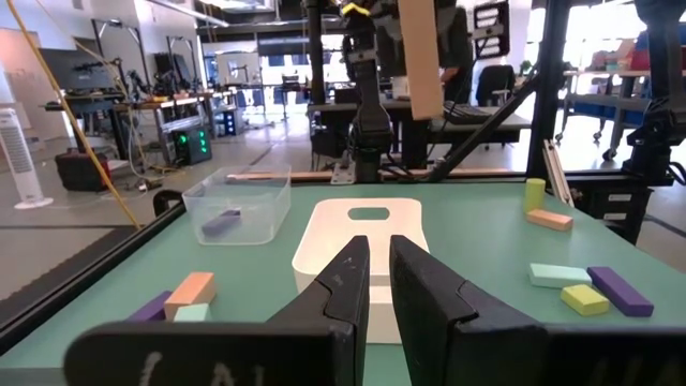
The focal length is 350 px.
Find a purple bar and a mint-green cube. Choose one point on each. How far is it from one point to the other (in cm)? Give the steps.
Purple bar: pixel (635, 306), depth ≈ 34.5 cm
Mint-green cube: pixel (194, 312), depth ≈ 34.4 cm
Offset across the image ≈ 44.2 cm
Depth offset = 34.5 − 34.4 = 0.1 cm
Total distance = √(offset across the image² + depth offset²) = √(44.2² + 0.1²) = 44.2 cm
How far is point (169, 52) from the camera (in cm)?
431.7
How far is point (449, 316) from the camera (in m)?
0.060
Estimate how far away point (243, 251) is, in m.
0.519
